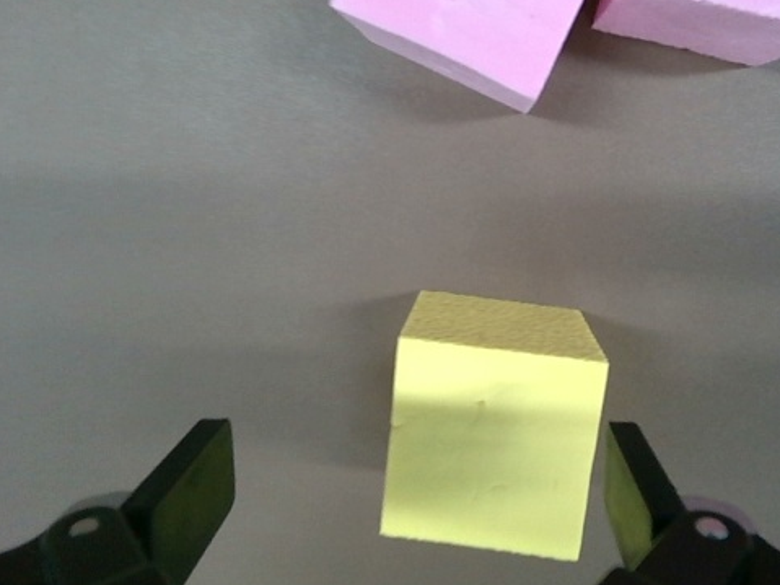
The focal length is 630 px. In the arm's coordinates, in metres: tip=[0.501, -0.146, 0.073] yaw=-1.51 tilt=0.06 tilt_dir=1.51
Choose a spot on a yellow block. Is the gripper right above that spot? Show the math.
Yellow block: at (497, 378)
Spot straight below the gripper: (426, 426)
Error right in the image ≈ 0.021 m
Error up in the image ≈ 0.015 m
Image right, in the arm's axes = (cos(yaw), sin(yaw)) = (cos(-1.51), sin(-1.51)) = (0.061, -0.998)
Image up, in the arm's axes = (-sin(yaw), cos(yaw)) = (0.998, 0.061)
Move = error right × image right + error up × image up = 0.021 × (0.061, -0.998) + 0.015 × (0.998, 0.061) = (0.016, -0.020) m
Goal = tip + move = (0.501, -0.146) + (0.016, -0.020) = (0.517, -0.166) m
Distance to move = √(0.016² + (-0.020)²) = 0.026 m
Lined up (within 0.02 m)? 0.026 ≥ 0.02, so no
